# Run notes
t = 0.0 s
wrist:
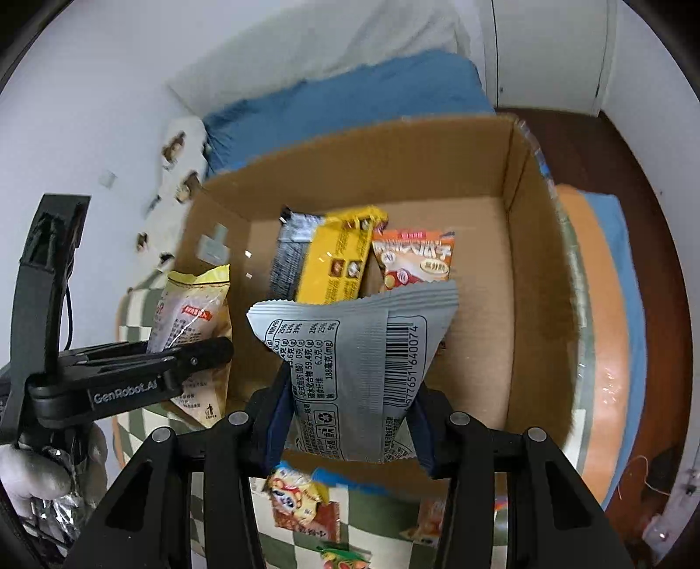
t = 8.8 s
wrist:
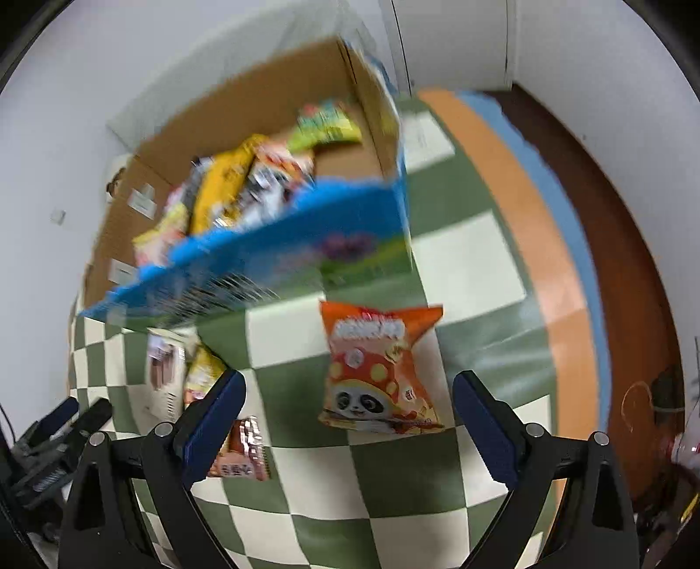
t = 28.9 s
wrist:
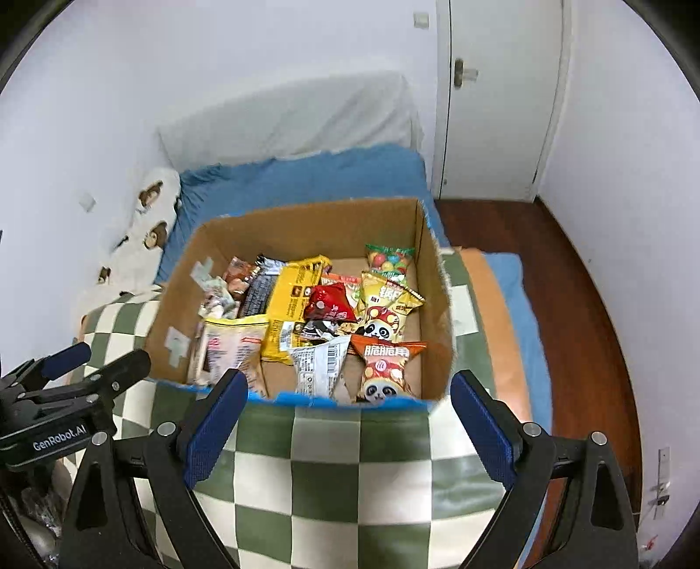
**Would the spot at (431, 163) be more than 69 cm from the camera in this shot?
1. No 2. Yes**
2.

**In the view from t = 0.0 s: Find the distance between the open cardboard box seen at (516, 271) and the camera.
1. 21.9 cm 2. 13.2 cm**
1.

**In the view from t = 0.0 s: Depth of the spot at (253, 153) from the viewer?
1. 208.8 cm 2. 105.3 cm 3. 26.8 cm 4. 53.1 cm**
2.

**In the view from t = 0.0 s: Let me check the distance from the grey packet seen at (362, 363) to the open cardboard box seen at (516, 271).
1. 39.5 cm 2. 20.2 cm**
2.

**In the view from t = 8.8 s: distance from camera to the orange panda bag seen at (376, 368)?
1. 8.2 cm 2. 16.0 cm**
2.

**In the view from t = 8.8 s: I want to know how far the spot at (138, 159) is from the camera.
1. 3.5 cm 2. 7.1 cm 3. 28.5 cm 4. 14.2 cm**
3.

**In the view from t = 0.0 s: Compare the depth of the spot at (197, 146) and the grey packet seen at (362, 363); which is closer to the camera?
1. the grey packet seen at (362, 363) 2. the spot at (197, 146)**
1.

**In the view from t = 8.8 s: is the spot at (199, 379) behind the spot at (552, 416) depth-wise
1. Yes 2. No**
1.

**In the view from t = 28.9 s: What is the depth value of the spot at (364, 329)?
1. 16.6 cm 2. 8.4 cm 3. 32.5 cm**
3.

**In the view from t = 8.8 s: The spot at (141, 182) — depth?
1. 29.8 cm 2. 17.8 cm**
1.

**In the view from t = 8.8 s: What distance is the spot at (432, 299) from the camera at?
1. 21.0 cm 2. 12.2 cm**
1.

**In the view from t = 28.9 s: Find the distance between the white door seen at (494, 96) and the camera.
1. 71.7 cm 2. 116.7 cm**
2.

